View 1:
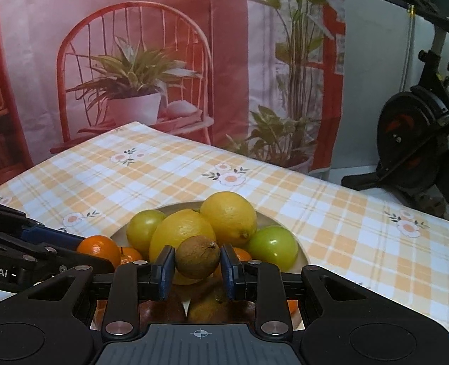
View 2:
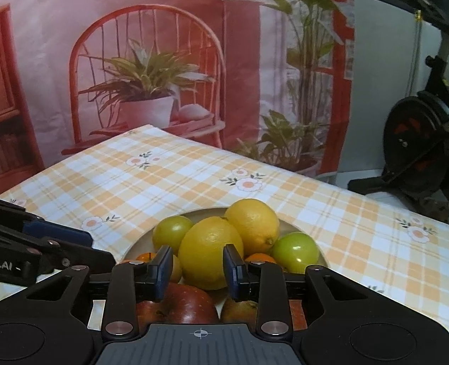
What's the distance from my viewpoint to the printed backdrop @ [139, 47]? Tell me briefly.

It's about 22 inches away.

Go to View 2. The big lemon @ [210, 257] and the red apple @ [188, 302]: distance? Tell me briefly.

approx 2 inches

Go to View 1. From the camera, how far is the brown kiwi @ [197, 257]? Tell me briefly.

Roughly 5 inches.

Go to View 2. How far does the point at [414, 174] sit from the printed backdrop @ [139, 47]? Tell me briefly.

Straight line: 49 inches.

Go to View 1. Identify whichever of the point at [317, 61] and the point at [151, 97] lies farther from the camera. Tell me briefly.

Looks like the point at [317, 61].

